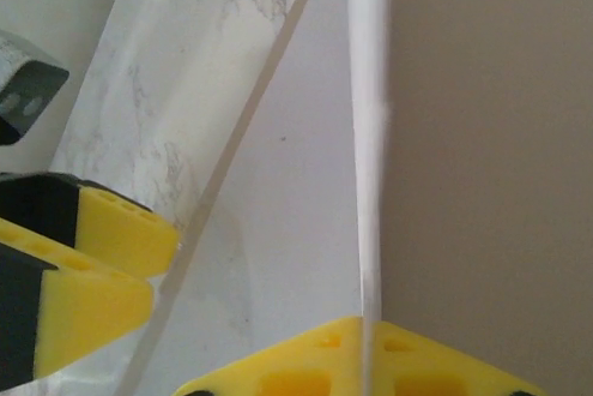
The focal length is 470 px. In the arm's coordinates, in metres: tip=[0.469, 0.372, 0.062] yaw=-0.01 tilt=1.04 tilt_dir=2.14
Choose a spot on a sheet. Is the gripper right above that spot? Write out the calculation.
Sheet: pixel (367, 111)
Going straight down, the gripper lands at: (471, 345)
Error right in the image ≈ -0.035 m
Error up in the image ≈ 0.079 m
Image right, in the arm's axes = (cos(yaw), sin(yaw)) = (cos(-0.01), sin(-0.01)) = (1.000, -0.010)
Image up, in the arm's axes = (-sin(yaw), cos(yaw)) = (0.010, 1.000)
Move = error right × image right + error up × image up = -0.035 × (1.000, -0.010) + 0.079 × (0.010, 1.000) = (-0.034, 0.079) m
New position = tip + move = (0.469, 0.372) + (-0.034, 0.079) = (0.435, 0.451) m
Distance to move = √((-0.034)² + 0.079²) = 0.086 m
Lined up (within 0.02 m)? 0.086 ≥ 0.02, so no
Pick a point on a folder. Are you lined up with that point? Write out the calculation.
Folder: pixel (564, 111)
Going straight down, the gripper lands at: (471, 345)
Error right in the image ≈ 0.033 m
Error up in the image ≈ 0.054 m
Image right, in the arm's axes = (cos(yaw), sin(yaw)) = (cos(-0.01), sin(-0.01)) = (1.000, -0.010)
Image up, in the arm's axes = (-sin(yaw), cos(yaw)) = (0.010, 1.000)
Move = error right × image right + error up × image up = 0.033 × (1.000, -0.010) + 0.054 × (0.010, 1.000) = (0.034, 0.054) m
New position = tip + move = (0.469, 0.372) + (0.034, 0.054) = (0.503, 0.426) m
Distance to move = √(0.034² + 0.054²) = 0.064 m
Lined up (within 0.02 m)? 0.064 ≥ 0.02, so no
